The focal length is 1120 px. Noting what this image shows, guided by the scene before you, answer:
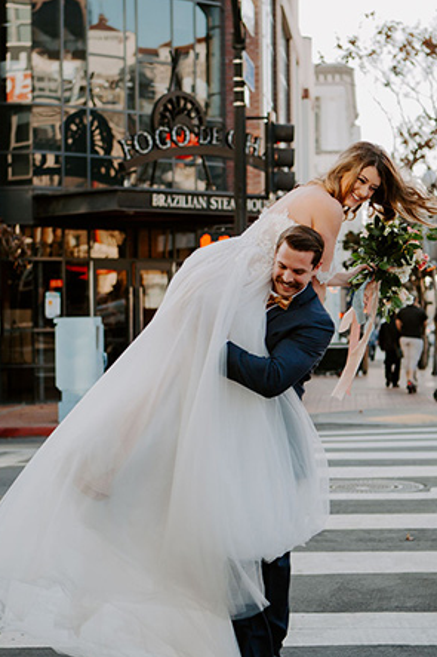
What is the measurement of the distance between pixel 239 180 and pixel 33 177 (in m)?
8.69

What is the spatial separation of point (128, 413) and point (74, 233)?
20481 millimetres

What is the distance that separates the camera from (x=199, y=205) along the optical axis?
2295 cm

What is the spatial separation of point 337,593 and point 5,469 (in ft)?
20.7

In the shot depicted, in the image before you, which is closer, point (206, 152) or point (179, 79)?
point (206, 152)

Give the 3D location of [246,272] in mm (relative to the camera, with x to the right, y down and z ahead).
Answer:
(111, -223, 4434)

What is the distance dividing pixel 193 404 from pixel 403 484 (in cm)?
620

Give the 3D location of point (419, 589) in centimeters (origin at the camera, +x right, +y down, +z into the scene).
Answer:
(114, 147, 642)

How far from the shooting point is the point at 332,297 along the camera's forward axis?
4934 centimetres

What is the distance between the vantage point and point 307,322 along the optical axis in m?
4.40

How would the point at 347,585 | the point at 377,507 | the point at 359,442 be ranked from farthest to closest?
the point at 359,442 > the point at 377,507 > the point at 347,585

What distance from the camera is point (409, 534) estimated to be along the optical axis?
7930mm

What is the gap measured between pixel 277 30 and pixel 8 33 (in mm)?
15196

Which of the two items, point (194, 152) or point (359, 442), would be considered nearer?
point (359, 442)

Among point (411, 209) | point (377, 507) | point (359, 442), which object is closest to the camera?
point (411, 209)

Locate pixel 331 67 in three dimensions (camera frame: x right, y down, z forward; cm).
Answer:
(672, -1558, 6636)

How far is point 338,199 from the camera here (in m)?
4.79

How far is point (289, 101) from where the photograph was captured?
4097 centimetres

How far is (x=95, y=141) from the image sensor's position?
2413 cm

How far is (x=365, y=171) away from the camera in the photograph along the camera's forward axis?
4.76 m

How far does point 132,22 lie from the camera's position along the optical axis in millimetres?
24729

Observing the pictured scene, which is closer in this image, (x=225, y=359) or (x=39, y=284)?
(x=225, y=359)

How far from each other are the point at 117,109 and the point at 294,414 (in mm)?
20741
